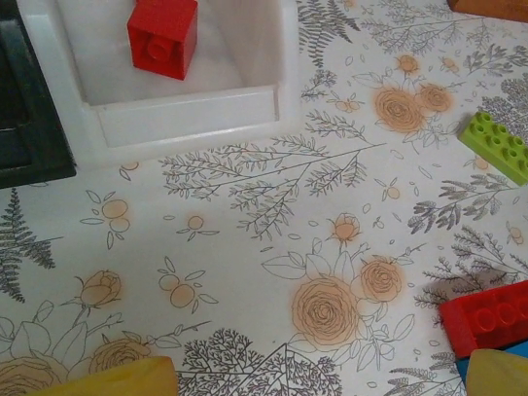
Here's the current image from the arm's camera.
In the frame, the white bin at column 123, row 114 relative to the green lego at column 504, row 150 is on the left.
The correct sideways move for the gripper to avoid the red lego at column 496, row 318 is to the left.
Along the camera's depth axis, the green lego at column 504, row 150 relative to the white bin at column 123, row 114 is farther.
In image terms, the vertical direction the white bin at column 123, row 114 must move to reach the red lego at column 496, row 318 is down.
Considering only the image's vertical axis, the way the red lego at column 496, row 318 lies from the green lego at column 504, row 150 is down.
